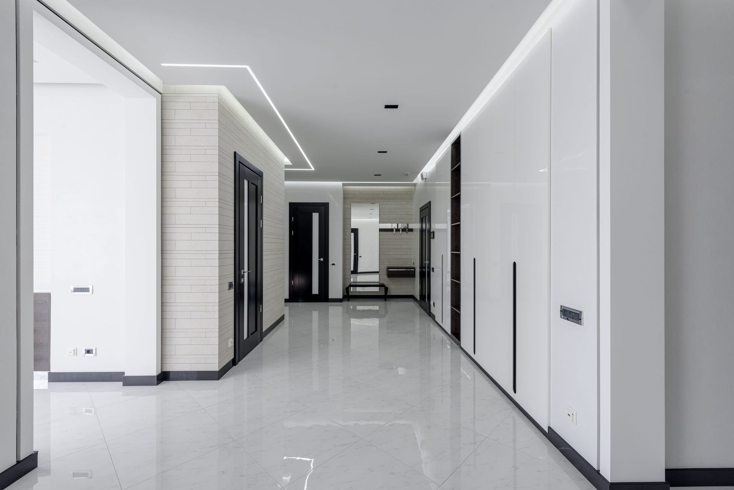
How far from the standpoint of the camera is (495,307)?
3873 mm

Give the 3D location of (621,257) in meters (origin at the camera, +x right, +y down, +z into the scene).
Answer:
(1.37, 0.07, 2.06)

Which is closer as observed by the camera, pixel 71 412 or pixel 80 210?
pixel 71 412

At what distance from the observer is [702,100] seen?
2.20 meters

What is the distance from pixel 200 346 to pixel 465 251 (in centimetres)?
333

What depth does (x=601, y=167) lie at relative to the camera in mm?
2141

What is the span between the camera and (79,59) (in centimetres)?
311

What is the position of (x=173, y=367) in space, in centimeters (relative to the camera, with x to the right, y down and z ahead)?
(-203, 128, 400)

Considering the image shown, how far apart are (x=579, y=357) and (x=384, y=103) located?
10.5 feet

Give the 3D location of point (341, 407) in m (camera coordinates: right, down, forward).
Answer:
(-0.22, 1.42, 3.35)

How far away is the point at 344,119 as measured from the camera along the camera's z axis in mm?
4809

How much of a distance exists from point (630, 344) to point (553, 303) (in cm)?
62

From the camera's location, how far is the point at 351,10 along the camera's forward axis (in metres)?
2.58

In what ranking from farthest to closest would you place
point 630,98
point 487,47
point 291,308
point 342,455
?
point 291,308
point 487,47
point 342,455
point 630,98

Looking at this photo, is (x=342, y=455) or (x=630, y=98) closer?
(x=630, y=98)

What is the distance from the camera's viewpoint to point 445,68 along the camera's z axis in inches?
136

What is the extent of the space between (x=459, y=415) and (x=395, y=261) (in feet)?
23.9

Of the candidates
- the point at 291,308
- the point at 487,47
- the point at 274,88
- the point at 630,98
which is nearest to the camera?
the point at 630,98

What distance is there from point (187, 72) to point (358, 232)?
275 inches

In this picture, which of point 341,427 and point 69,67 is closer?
point 341,427

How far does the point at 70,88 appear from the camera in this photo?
13.1 ft

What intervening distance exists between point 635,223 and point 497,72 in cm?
226

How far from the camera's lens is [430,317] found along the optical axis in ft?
25.1
